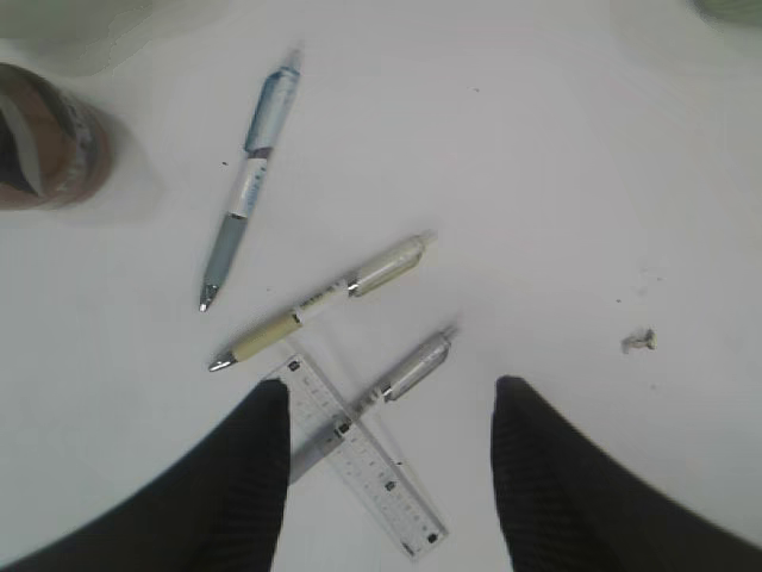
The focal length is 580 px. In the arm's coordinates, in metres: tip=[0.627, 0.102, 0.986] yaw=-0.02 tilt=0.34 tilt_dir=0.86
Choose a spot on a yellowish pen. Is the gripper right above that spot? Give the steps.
Yellowish pen: at (322, 298)
Spot straight below the gripper: (304, 281)
Offset right in the image ≈ 0.009 m
Offset up in the image ≈ -0.010 m
Image right, in the arm's axes = (cos(yaw), sin(yaw)) = (cos(-0.02), sin(-0.02)) = (1.000, -0.020)
Image up, in the arm's axes = (-sin(yaw), cos(yaw)) = (0.020, 1.000)
Move = offset right × image right + offset up × image up = 0.009 × (1.000, -0.020) + (-0.010) × (0.020, 1.000) = (0.009, -0.010) m
Target = tip + move = (0.627, 0.102) + (0.009, -0.010) = (0.636, 0.092) m
Distance to move = √(0.009² + (-0.010)²) = 0.013 m
Lined up (within 0.02 m)? 0.013 < 0.02, so yes
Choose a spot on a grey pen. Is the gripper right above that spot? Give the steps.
Grey pen: at (387, 387)
Spot straight below the gripper: (304, 281)
Offset right in the image ≈ 0.047 m
Offset up in the image ≈ -0.063 m
Image right, in the arm's axes = (cos(yaw), sin(yaw)) = (cos(-0.02), sin(-0.02)) = (1.000, -0.020)
Image up, in the arm's axes = (-sin(yaw), cos(yaw)) = (0.020, 1.000)
Move = offset right × image right + offset up × image up = 0.047 × (1.000, -0.020) + (-0.063) × (0.020, 1.000) = (0.046, -0.064) m
Target = tip + move = (0.627, 0.102) + (0.046, -0.064) = (0.673, 0.038) m
Distance to move = √(0.046² + (-0.064)²) = 0.079 m
Lined up (within 0.02 m)? 0.079 ≥ 0.02, so no
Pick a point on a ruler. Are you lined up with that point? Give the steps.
Ruler: at (369, 464)
Spot straight below the gripper: (304, 281)
Offset right in the image ≈ 0.038 m
Offset up in the image ≈ -0.111 m
Image right, in the arm's axes = (cos(yaw), sin(yaw)) = (cos(-0.02), sin(-0.02)) = (1.000, -0.020)
Image up, in the arm's axes = (-sin(yaw), cos(yaw)) = (0.020, 1.000)
Move = offset right × image right + offset up × image up = 0.038 × (1.000, -0.020) + (-0.111) × (0.020, 1.000) = (0.036, -0.112) m
Target = tip + move = (0.627, 0.102) + (0.036, -0.112) = (0.663, -0.010) m
Distance to move = √(0.036² + (-0.112)²) = 0.118 m
Lined up (within 0.02 m)? 0.118 ≥ 0.02, so no
